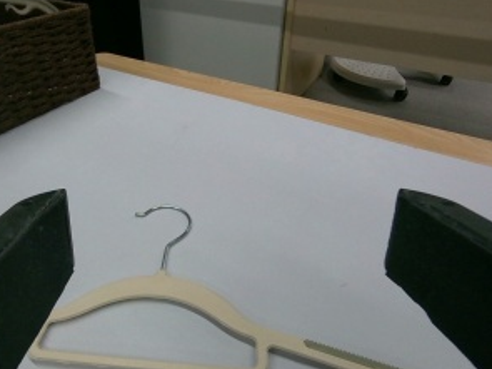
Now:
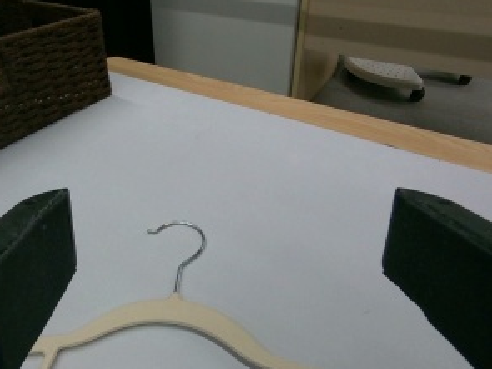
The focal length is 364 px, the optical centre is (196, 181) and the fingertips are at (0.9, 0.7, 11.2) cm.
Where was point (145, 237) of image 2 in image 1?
[133, 220]
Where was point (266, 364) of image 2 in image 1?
[248, 333]
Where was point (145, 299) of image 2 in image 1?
[133, 276]
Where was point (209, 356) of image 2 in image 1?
[194, 328]
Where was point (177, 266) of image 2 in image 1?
[164, 246]
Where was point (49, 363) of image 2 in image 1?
[39, 336]
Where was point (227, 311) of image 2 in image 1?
[212, 286]
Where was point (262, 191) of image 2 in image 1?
[247, 177]
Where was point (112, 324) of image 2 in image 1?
[101, 299]
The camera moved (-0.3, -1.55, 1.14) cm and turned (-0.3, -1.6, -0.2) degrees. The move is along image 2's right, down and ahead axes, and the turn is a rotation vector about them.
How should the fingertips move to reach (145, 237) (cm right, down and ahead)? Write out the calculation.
Match in image 1: (133, 220)
Lens distortion: small
With the camera's turn undone = (133, 220) rotated by (0.3, 1.6, 0.2) degrees = (143, 218)
Parallax in y = 218 - 237 = -19 px
Pixels from centre = 218 - 181 = 37 px
Depth = (focal length * move down - pixels from centre * move ahead) / parallax = (364 * (-1.55) - 37 * 1.14) / (-19) = (-564.2 - 42.18) / (-19) = -606.38 / (-19) = 31.9 cm
Right of the camera = (x - centre x) * depth / focal length = (145 - 196) * 31.9 / 364 = -4.5 cm
Down from the camera = (y - centre y) * depth / focal length = (237 - 181) * 31.9 / 364 = 4.9 cm
Offset = (right, down, depth) - fingertips = (-4.5, 4.9, 31.9) - (0.9, 0.7, 11.2) = (-5.4, 4.2, 20.7) cm
Would the fingertips close on that exact spot? no
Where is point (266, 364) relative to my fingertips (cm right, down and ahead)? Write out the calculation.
Match in image 1: (248, 333)
Lens distortion: small
With the camera's turn undone = (248, 333) rotated by (0.3, 1.6, 0.2) degrees = (258, 332)
Parallax in y = 332 - 364 = -32 px
Pixels from centre = 332 - 181 = 151 px
Depth = (focal length * move down - pixels from centre * move ahead) / parallax = (364 * (-1.55) - 151 * 1.14) / (-32) = (-564.2 - 172.14) / (-32) = -736.34 / (-32) = 23.0 cm
Right of the camera = (x - centre x) * depth / focal length = (266 - 196) * 23.0 / 364 = 4.4 cm
Down from the camera = (y - centre y) * depth / focal length = (364 - 181) * 23.0 / 364 = 11.6 cm
Offset = (right, down, depth) - fingertips = (4.4, 11.6, 23.0) - (0.9, 0.7, 11.2) = (3.5, 10.9, 11.8) cm
Would the fingertips close on that exact spot? no
